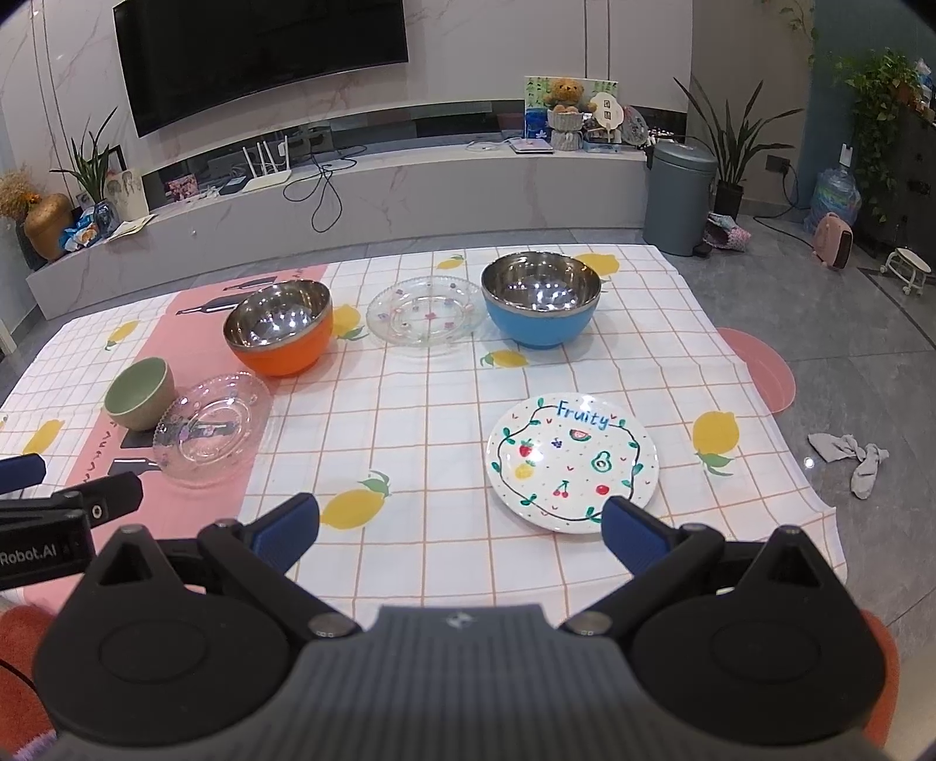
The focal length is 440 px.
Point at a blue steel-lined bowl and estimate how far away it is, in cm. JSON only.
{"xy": [541, 297], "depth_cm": 48.8}
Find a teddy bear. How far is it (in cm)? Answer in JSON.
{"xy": [567, 91], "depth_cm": 139.4}
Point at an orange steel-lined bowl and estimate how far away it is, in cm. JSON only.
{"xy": [281, 312], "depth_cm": 48.7}
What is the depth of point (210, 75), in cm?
118.6
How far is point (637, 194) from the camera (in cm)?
152.4
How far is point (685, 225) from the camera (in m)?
1.39
